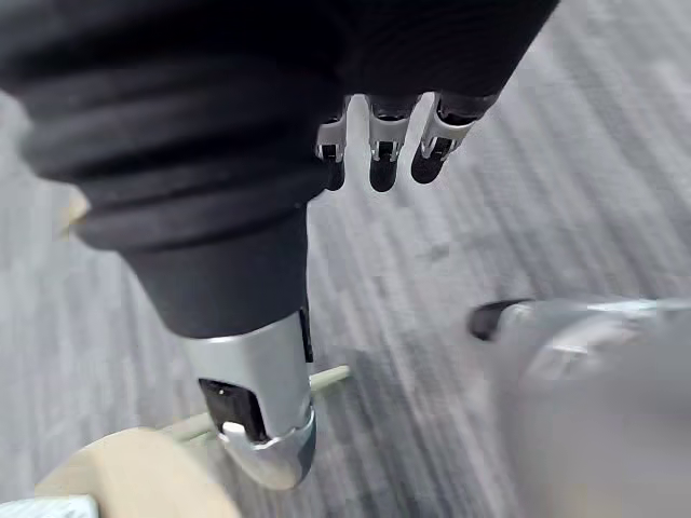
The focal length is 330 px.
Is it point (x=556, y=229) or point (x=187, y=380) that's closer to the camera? point (x=556, y=229)
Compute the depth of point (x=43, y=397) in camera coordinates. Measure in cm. 106.9
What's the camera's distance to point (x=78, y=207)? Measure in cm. 118.4
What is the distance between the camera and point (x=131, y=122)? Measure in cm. 3.9
